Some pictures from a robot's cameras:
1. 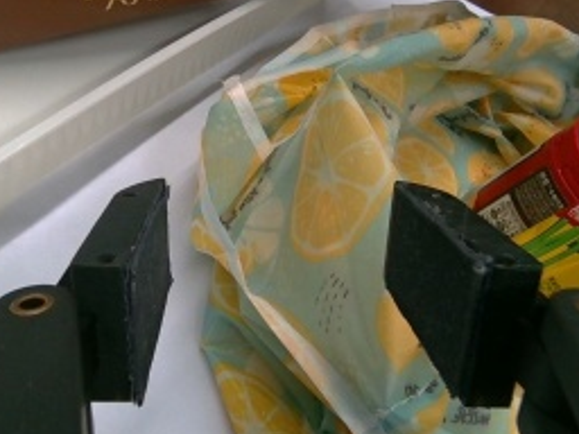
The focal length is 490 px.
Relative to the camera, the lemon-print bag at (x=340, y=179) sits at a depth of 0.14 m.
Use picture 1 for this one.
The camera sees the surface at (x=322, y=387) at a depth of 0.13 m.
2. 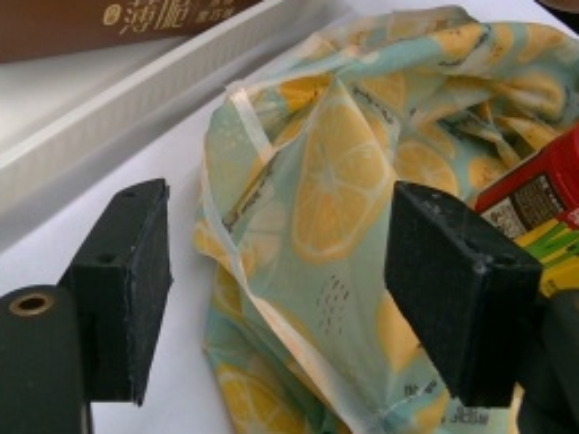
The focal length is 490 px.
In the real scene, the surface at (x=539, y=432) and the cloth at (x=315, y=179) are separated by 0.09 m, point to point.
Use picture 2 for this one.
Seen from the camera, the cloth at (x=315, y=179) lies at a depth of 0.15 m.
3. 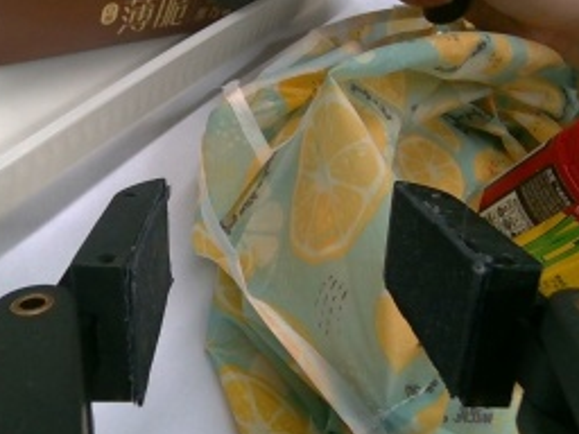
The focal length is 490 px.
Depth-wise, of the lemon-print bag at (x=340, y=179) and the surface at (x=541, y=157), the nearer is the lemon-print bag at (x=340, y=179).
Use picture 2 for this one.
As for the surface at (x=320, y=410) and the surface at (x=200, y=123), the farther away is the surface at (x=200, y=123).
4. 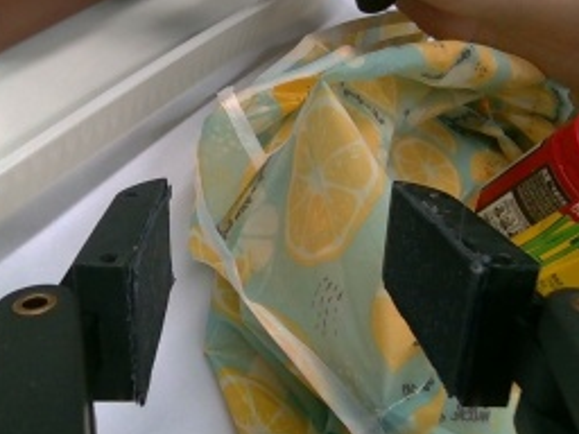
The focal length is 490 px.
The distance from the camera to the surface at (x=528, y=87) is 0.29 m.
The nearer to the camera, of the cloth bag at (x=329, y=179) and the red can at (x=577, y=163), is the cloth bag.
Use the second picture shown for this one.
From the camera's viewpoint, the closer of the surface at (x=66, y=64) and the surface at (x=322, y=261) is the surface at (x=322, y=261).
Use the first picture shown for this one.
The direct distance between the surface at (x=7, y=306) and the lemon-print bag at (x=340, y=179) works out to 0.10 m.
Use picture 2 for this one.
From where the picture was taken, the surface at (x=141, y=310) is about 0.08 m away.
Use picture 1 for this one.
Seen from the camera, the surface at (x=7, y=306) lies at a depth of 0.06 m.
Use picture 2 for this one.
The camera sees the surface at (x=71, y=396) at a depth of 0.05 m.
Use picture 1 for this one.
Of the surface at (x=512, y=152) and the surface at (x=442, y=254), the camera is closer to the surface at (x=442, y=254).
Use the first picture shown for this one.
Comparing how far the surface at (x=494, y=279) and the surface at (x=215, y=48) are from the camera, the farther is the surface at (x=215, y=48).
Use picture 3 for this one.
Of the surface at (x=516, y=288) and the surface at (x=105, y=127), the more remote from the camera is the surface at (x=105, y=127).
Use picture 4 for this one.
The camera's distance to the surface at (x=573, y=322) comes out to 0.07 m.
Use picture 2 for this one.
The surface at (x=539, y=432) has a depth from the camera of 0.07 m.
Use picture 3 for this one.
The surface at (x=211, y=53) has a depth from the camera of 0.23 m.
